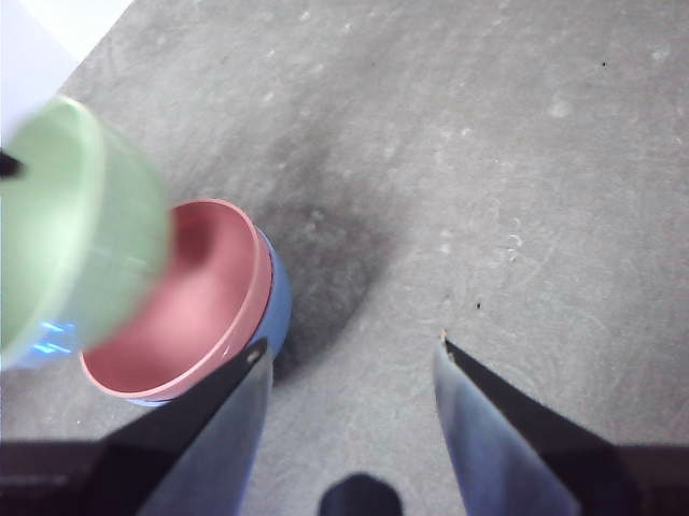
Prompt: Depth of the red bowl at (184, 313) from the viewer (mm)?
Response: 387

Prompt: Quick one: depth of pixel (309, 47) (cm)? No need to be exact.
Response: 57

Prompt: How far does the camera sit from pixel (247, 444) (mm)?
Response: 107

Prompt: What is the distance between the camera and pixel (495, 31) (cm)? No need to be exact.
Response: 47

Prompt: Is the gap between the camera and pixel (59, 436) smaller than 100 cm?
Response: yes

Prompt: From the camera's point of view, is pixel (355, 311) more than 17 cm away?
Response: yes

